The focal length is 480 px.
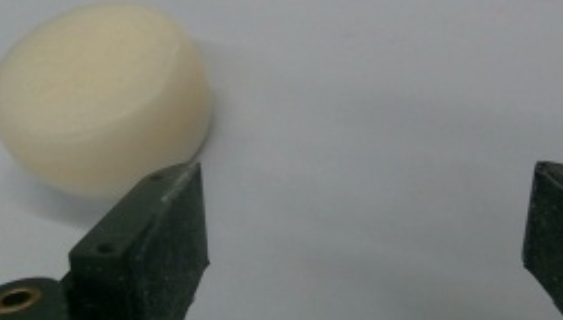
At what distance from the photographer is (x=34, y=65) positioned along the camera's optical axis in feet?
0.516

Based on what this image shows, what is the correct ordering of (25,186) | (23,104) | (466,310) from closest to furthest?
1. (466,310)
2. (23,104)
3. (25,186)

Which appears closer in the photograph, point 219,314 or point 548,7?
point 219,314

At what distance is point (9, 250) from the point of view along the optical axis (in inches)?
6.35

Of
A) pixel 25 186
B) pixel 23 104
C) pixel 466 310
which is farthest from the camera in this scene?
pixel 25 186

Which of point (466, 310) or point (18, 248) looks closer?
point (466, 310)

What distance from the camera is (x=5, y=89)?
15.4cm

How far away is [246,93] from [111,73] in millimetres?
49

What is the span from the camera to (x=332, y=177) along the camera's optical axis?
6.14 inches

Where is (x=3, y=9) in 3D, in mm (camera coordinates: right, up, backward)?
(-129, 70, -238)

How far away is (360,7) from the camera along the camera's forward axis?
0.651ft

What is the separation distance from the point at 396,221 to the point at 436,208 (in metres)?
0.013

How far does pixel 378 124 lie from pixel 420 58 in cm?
3.5

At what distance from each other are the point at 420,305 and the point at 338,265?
2.6 cm

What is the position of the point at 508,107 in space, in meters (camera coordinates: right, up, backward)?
(0.079, 0.018, -0.159)

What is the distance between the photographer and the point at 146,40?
158mm

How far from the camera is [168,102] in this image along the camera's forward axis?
0.491 feet

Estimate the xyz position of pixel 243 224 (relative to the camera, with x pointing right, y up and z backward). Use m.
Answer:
(-0.011, -0.020, -0.152)

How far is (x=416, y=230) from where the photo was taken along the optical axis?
0.462 ft

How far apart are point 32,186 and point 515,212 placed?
161 mm

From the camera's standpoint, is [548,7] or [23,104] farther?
[548,7]

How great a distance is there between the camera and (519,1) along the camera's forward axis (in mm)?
186

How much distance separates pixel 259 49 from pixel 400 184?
0.270ft
